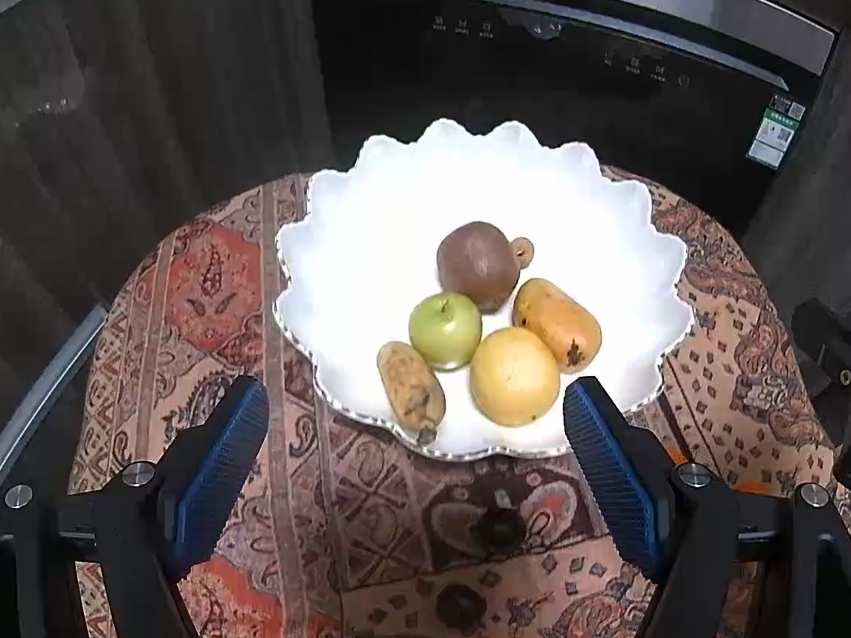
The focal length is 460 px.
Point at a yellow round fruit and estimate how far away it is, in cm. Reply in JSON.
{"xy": [511, 374], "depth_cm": 25.3}
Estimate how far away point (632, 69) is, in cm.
41.2
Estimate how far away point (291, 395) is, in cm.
30.5
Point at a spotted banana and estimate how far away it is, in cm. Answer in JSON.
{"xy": [411, 389], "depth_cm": 24.4}
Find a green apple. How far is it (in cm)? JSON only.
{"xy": [444, 330], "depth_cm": 28.4}
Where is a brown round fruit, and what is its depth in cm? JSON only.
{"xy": [477, 264], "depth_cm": 31.4}
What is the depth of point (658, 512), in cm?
6.5
